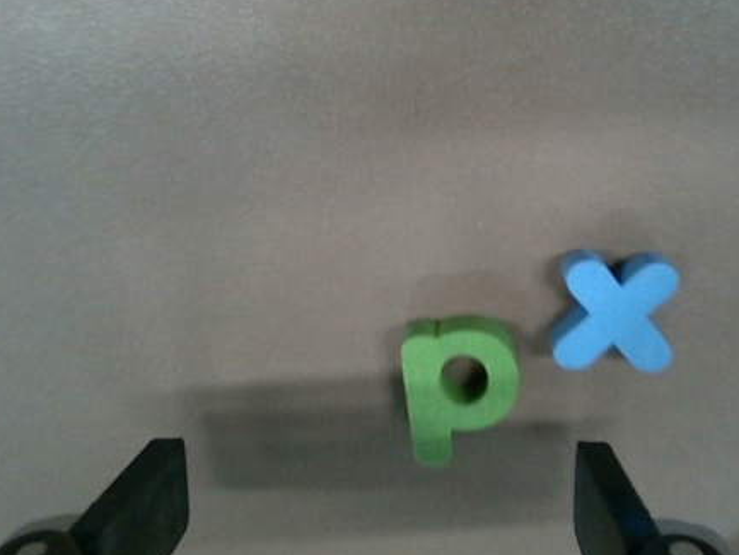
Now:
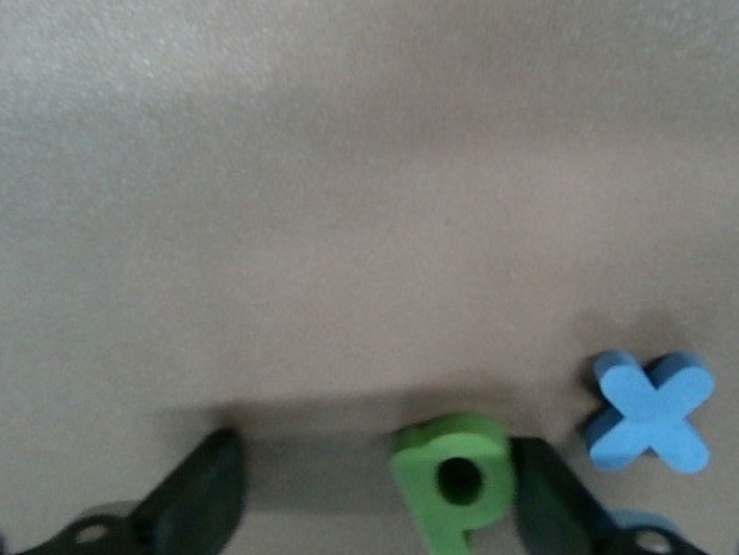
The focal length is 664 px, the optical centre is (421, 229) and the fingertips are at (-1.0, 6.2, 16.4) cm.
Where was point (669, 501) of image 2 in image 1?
[630, 401]
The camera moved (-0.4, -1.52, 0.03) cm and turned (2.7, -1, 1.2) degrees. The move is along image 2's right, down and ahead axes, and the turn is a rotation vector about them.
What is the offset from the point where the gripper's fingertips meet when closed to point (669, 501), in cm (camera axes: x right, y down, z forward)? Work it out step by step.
In image 1: (630, 401)
Lens distortion: small
Without the rotation = (630, 401) rotated by (-2.7, 1, -1.2) degrees = (650, 431)
Parallax in y = 431 - 501 = -70 px
Pixels from centre = 431 - 229 = 202 px
Depth = (focal length * move down - pixels from centre * move ahead) / parallax = (664 * (-1.52) - 202 * 0.03) / (-70) = (-1009.28 - 6.06) / (-70) = -1015.34 / (-70) = 14.5 cm
Right of the camera = (x - centre x) * depth / focal length = (669 - 421) * 14.5 / 664 = 5.4 cm
Down from the camera = (y - centre y) * depth / focal length = (501 - 229) * 14.5 / 664 = 5.9 cm
From the fingertips = (right, down, depth) - fingertips = (5.4, 5.9, 14.5) - (-1.0, 6.2, 16.4) = (6.4, -0.3, -1.9) cm
Between the fingers? no
